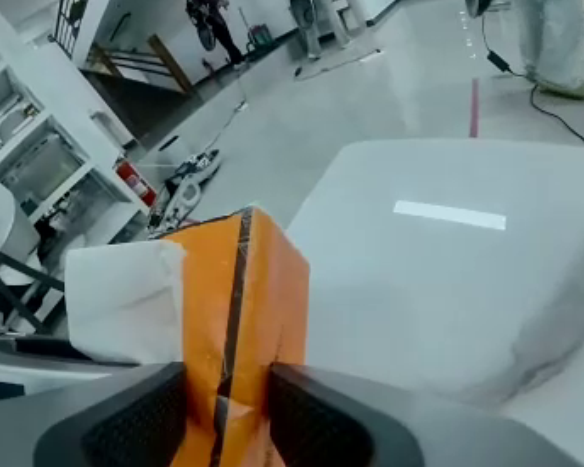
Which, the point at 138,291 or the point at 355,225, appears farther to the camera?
the point at 355,225

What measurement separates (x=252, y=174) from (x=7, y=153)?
1444 mm

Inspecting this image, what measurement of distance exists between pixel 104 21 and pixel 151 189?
484.2 cm

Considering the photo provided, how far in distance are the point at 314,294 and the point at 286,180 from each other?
3.417 feet

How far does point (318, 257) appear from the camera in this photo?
26.0 cm

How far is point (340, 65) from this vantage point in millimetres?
2230

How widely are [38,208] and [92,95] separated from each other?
2850mm

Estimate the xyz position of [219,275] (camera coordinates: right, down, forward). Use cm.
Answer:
(-3.0, 1.8, 10.3)

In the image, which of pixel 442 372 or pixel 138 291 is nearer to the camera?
pixel 138 291

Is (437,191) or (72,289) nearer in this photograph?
(72,289)

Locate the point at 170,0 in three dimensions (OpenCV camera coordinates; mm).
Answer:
(-1935, -4339, 3407)

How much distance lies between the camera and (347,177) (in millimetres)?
325

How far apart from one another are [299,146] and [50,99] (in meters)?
1.764

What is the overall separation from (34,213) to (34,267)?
0.529 metres

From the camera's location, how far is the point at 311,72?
8.143 feet

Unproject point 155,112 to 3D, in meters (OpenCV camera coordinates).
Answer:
(-2.331, -2.200, 3.887)

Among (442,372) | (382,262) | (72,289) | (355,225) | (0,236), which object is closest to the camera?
(72,289)

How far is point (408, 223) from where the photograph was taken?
0.801 feet

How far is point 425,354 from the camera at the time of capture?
16.6cm

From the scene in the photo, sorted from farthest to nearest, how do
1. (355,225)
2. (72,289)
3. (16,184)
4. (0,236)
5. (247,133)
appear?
(247,133) → (16,184) → (0,236) → (355,225) → (72,289)

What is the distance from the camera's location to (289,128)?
1666 millimetres

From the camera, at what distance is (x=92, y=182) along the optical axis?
173.1cm

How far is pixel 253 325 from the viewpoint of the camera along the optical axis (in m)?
0.100
